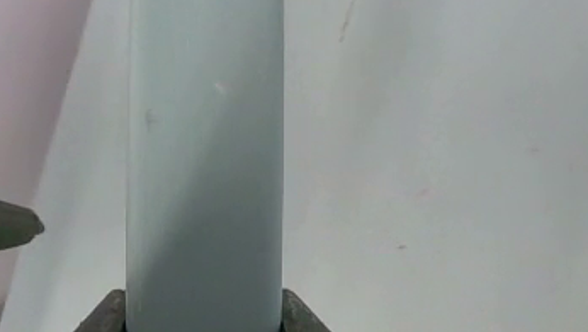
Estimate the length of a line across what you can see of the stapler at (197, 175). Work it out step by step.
Real span ≈ 2.8 cm
Endpoints: (128, 175), (282, 175)
Apparent span = 282 − 128 = 154 px
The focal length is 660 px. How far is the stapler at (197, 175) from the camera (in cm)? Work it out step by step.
Depth = focal length × real span ÷ apparent span = 660 × 2.8 ÷ 154 = 12.0 cm
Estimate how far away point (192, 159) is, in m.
0.116
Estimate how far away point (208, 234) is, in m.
0.115
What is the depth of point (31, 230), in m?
0.231
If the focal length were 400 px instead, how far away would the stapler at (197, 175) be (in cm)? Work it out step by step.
Depth = focal length × real span ÷ apparent span = 400 × 2.8 ÷ 154 = 7.3 cm
